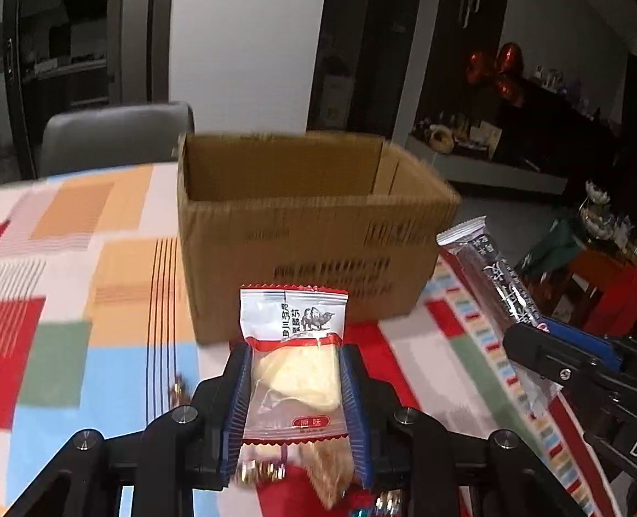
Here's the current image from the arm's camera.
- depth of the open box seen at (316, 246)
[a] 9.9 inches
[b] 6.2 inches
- [a]
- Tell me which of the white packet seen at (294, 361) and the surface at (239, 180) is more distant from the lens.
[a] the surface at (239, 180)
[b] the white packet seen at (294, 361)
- [a]
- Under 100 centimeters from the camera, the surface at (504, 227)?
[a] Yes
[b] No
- [b]
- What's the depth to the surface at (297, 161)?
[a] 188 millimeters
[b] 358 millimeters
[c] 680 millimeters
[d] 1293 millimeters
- [b]
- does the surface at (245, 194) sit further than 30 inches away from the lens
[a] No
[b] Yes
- [a]
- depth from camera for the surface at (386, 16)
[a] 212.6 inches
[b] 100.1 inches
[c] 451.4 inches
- [b]
